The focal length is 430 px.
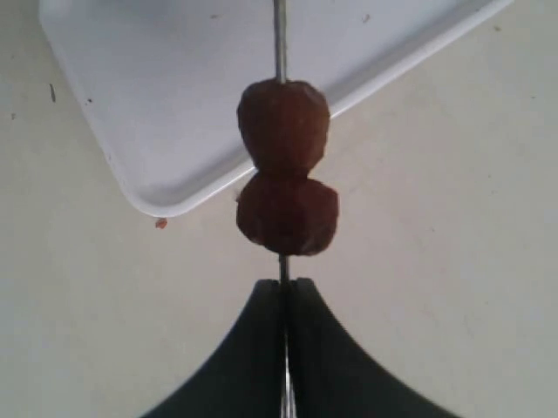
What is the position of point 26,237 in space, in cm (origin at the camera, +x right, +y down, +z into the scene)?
(-15.8, 2.8, 27.4)

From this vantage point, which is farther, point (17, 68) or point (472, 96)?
point (17, 68)

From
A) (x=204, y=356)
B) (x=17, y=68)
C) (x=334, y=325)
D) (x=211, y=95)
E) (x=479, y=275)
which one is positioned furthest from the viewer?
(x=17, y=68)

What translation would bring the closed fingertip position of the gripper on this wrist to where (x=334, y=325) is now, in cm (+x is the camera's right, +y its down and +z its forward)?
(1.0, -0.6, -3.0)

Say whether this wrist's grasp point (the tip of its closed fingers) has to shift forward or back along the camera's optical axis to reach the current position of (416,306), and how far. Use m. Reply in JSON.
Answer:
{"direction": "forward", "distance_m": 0.097}

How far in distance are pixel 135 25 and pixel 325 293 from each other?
0.674 feet

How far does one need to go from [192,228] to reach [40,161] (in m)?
0.116

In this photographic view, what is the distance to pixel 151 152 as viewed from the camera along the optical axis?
0.262 m

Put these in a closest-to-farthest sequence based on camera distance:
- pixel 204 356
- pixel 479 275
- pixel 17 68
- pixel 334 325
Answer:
pixel 334 325 → pixel 479 275 → pixel 204 356 → pixel 17 68

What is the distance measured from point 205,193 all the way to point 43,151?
0.121m

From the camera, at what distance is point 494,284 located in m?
0.211

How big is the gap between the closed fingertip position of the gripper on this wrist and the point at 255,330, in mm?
34

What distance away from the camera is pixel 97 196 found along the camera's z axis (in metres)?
0.267

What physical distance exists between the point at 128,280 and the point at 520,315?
0.208 metres

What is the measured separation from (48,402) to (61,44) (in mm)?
224

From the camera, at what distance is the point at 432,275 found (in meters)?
0.218

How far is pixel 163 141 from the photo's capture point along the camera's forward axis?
0.262 meters

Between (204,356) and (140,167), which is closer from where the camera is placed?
(204,356)

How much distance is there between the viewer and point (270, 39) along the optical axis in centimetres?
25.7

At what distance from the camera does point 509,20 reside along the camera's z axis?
23.1 centimetres

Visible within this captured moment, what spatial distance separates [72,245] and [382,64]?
0.213 m

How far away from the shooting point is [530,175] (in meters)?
0.216

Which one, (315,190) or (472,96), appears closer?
(315,190)

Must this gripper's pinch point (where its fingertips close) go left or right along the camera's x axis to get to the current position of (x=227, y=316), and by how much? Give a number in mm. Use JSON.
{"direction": "left", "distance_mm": 29}

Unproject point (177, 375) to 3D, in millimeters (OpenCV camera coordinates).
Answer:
(-55, 101, 238)

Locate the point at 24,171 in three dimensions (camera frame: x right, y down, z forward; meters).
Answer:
(-0.164, -0.013, 0.282)

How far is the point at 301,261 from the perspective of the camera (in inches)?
9.18
